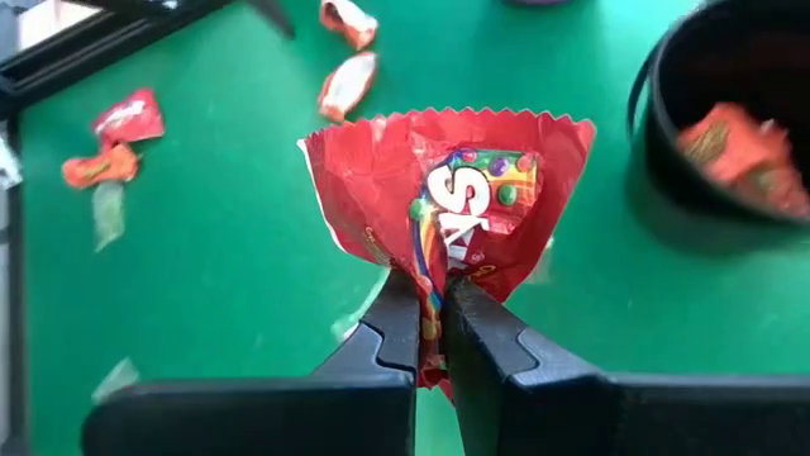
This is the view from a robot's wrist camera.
the red candy packet at (130, 122) span (metres) ... 0.073
distance from camera to the red candy pack at (446, 183) (metres) ... 0.093
camera depth of the red candy packet at (130, 122) (metres) ... 0.431
the red candy packet at (130, 122)–the red candy pack at (446, 183) distance (metres) ... 0.461
